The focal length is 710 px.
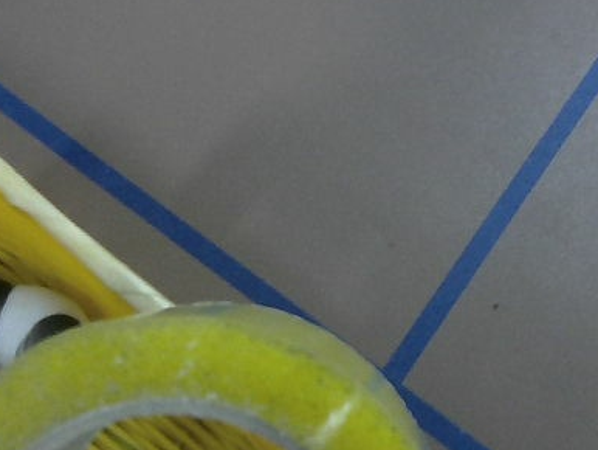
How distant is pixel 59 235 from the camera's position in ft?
0.846

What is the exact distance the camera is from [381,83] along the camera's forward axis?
1.117 ft

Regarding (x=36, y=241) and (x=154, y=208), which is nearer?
(x=36, y=241)

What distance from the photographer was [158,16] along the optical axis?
0.349m

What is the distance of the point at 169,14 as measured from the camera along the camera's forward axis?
13.72 inches

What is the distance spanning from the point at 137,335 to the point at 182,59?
24.3cm

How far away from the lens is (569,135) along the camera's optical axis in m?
0.334

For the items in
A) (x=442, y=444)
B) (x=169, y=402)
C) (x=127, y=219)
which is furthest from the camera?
(x=127, y=219)

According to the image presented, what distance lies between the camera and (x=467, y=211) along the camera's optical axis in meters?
0.328

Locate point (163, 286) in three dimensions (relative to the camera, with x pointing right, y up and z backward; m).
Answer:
(-0.060, -0.027, -0.325)

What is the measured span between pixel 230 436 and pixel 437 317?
102 mm

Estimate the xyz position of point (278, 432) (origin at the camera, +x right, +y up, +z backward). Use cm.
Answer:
(-0.3, -3.4, -12.3)

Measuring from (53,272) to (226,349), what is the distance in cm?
19.4

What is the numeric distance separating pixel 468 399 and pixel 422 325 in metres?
0.037

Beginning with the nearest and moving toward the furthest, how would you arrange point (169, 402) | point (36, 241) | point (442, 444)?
1. point (169, 402)
2. point (36, 241)
3. point (442, 444)

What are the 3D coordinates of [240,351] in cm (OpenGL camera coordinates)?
(-1.0, -2.1, -12.2)

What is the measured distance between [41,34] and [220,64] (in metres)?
0.088

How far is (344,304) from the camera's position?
32.2 centimetres

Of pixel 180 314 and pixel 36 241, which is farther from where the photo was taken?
pixel 36 241

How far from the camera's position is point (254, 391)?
121 mm

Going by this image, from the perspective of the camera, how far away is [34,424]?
124mm

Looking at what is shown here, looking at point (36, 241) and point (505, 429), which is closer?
point (36, 241)

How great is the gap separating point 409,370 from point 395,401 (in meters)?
0.192
